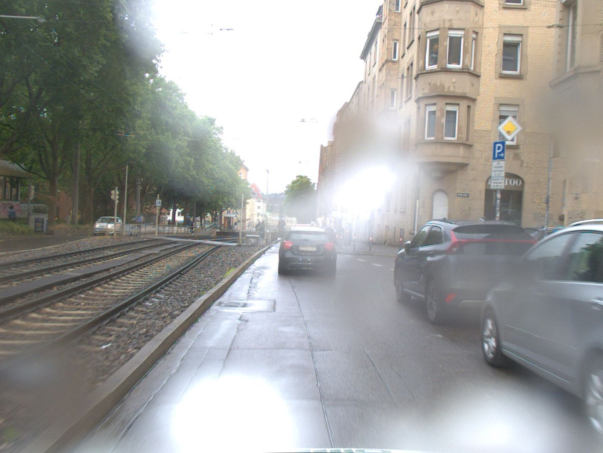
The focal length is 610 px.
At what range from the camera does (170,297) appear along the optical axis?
11.9 m

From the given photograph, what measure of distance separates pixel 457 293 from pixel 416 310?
6.07ft

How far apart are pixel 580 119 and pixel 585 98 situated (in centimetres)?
47

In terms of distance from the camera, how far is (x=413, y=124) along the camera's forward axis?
119 ft

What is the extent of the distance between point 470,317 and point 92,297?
7346 mm

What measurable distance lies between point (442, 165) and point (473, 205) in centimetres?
251

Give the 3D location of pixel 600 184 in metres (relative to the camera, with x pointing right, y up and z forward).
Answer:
(6.82, 0.91, 13.75)

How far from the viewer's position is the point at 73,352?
6.89m

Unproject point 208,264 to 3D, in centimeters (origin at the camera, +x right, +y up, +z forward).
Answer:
(-343, -132, 2251)

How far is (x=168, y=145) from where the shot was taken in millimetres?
55681

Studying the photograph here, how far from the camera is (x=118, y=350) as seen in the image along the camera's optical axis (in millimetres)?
6865

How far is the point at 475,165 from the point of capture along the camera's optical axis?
30.9 metres

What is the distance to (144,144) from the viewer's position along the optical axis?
5316 centimetres

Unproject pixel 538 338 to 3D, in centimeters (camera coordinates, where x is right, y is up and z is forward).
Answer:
(223, -100, 571)

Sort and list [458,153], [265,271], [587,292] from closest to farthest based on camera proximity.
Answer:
[587,292] → [265,271] → [458,153]

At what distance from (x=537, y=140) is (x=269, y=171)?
19737mm

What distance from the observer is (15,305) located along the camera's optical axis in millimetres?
10566

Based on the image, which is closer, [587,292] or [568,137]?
[587,292]

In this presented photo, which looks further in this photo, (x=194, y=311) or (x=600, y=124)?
(x=600, y=124)

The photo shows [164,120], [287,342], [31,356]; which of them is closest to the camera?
[31,356]

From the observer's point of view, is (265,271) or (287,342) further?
(265,271)

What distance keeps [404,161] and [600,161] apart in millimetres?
24989

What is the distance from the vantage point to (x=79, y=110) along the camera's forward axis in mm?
39535
